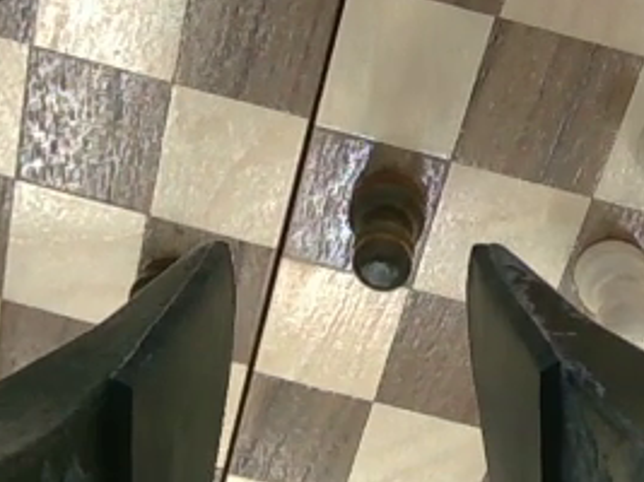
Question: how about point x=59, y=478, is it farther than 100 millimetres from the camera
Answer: nope

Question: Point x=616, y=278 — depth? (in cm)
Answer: roughly 18.5 centimetres

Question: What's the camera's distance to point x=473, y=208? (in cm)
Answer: roughly 19.3 centimetres

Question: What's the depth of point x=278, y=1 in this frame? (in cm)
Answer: roughly 17.8 centimetres

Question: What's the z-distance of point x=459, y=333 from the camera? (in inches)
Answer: roughly 8.2 inches

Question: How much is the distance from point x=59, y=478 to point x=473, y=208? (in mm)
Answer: roughly 134 millimetres

